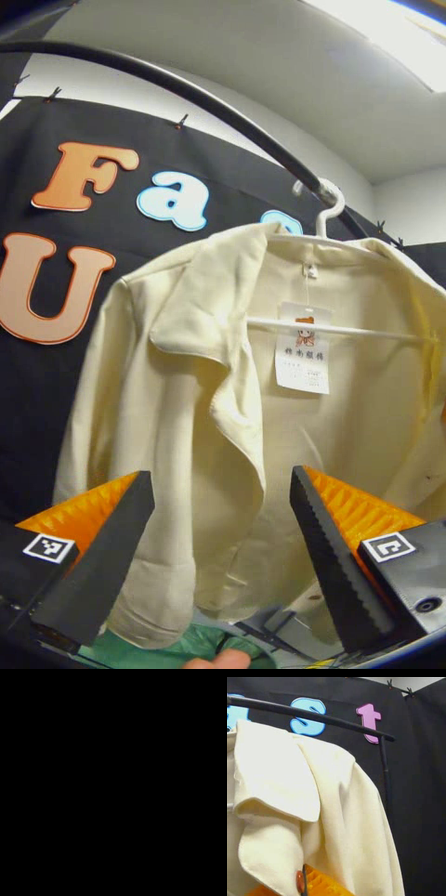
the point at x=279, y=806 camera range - 5.3 inches
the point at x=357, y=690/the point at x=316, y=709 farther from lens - the point at x=357, y=690
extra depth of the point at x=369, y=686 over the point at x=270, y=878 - 45.4 inches
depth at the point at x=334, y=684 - 43.8 inches
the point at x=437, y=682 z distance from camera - 46.0 inches
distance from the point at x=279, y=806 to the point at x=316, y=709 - 40.5 inches
